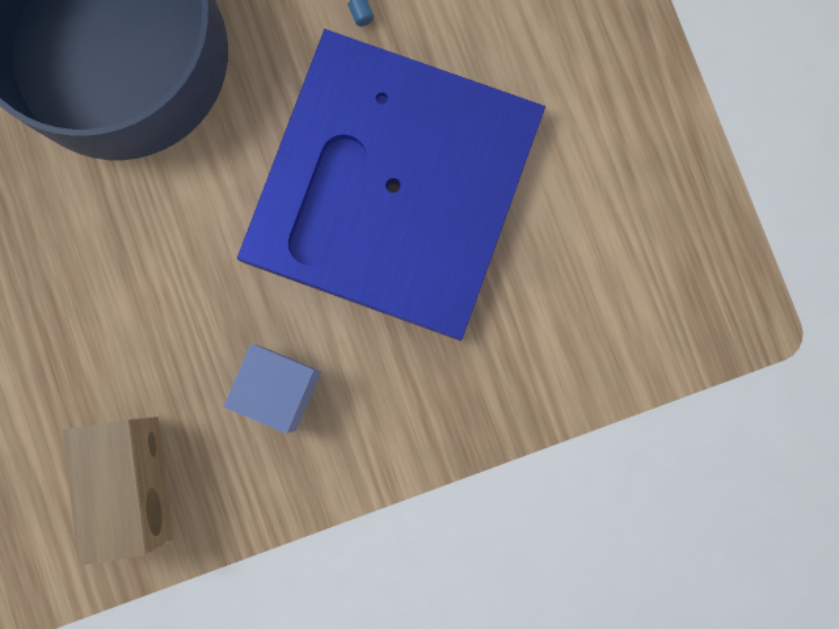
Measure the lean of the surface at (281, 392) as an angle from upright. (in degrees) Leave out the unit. 90
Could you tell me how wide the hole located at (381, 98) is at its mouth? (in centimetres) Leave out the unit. 0.6
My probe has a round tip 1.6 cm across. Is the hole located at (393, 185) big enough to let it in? no
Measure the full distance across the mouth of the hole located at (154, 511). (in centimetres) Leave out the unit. 2.3
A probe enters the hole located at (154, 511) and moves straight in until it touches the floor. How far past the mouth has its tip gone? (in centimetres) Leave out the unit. 0.6
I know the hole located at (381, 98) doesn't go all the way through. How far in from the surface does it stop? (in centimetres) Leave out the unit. 0.5
